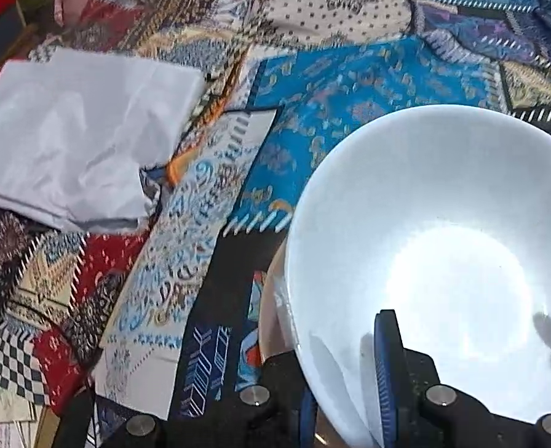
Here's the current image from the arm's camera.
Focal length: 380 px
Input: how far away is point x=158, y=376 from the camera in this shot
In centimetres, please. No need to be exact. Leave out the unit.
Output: 21
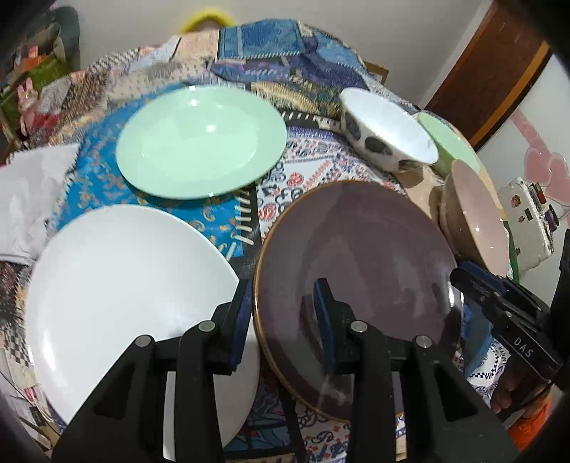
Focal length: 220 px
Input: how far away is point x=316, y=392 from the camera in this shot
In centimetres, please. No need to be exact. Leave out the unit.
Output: 10
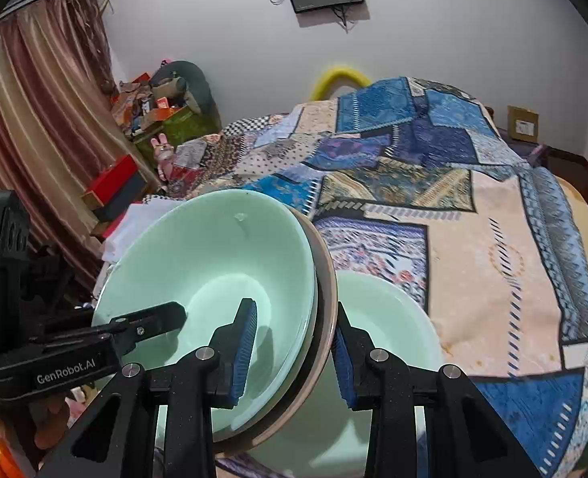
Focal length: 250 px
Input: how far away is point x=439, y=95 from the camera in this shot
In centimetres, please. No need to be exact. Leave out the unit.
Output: 55
